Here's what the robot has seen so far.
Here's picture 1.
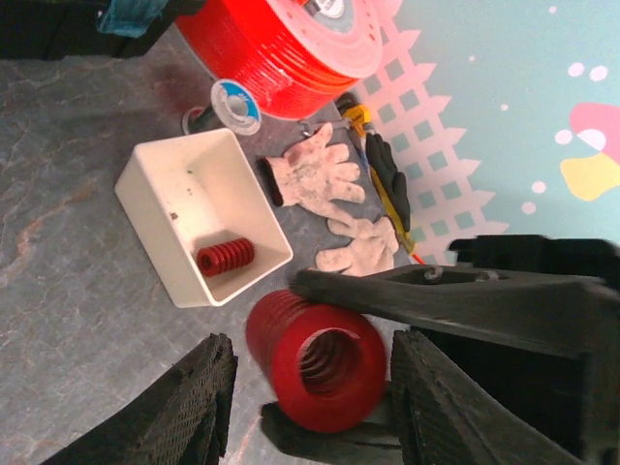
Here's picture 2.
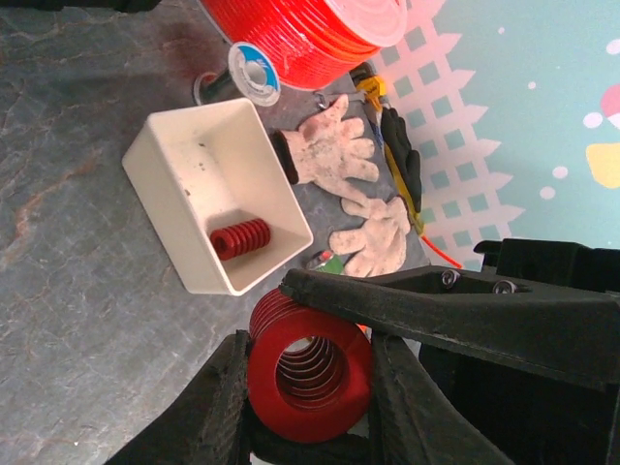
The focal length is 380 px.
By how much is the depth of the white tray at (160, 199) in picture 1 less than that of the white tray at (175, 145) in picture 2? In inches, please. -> 2.0 inches
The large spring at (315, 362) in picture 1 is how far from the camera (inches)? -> 4.2 inches
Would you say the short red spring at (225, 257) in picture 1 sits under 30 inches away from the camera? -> Yes
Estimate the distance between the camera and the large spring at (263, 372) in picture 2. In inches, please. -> 3.3 inches
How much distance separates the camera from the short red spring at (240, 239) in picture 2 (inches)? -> 13.8 inches
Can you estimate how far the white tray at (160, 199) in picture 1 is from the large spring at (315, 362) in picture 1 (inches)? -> 9.4 inches
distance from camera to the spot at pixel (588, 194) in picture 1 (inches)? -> 22.8 inches
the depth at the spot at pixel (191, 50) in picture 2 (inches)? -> 15.6 inches
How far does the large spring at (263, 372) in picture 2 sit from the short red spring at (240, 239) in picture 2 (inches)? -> 10.8 inches
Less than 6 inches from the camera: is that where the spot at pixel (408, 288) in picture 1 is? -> Yes
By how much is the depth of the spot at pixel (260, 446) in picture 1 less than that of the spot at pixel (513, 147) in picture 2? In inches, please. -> 9.6 inches
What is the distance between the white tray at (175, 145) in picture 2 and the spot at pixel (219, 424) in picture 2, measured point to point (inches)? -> 12.9 inches
